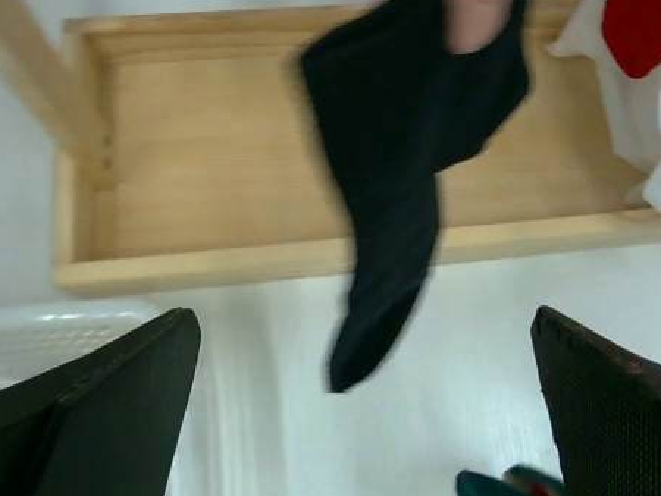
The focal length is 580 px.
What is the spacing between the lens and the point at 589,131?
1.762 feet

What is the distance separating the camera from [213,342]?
47.0 cm

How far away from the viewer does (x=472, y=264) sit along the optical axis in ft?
1.628

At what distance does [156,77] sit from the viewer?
0.539m

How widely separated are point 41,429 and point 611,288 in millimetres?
502

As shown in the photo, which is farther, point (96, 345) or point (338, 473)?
point (338, 473)

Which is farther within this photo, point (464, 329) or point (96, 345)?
point (464, 329)

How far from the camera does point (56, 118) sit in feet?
1.284

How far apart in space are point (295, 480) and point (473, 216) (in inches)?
10.49

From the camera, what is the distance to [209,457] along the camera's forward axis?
1.453 feet

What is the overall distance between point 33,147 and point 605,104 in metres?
0.534

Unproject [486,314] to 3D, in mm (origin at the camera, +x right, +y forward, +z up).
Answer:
(134, 483, -57)

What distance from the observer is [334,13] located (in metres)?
0.514

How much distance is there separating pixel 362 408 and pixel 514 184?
9.58 inches

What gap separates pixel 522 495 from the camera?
1.001 feet

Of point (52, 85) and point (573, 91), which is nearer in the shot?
point (52, 85)

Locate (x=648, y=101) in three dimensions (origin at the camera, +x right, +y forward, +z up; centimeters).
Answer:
(27.3, 47.8, 12.5)

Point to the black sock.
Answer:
(385, 175)
